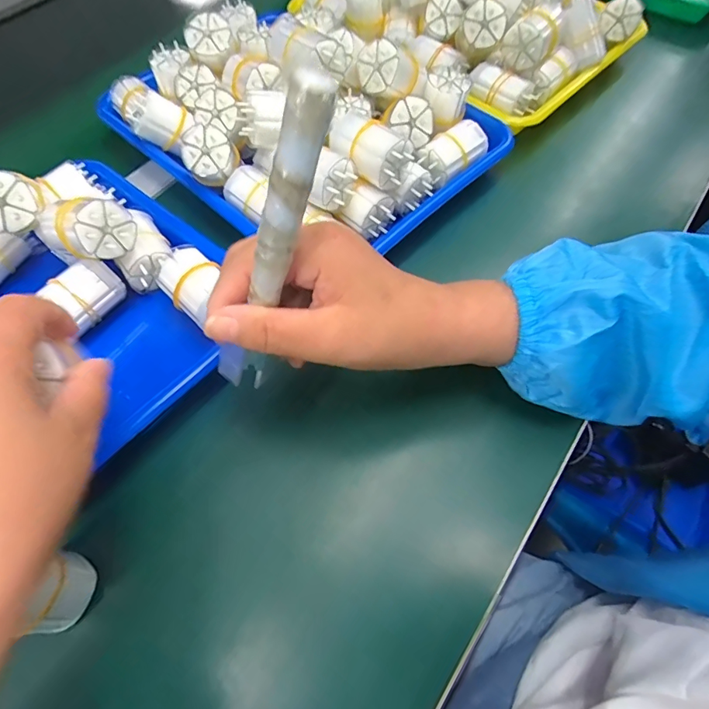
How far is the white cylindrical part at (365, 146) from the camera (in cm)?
34.0
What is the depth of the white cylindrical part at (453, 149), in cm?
38.6
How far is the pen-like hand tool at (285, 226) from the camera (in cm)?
19.5
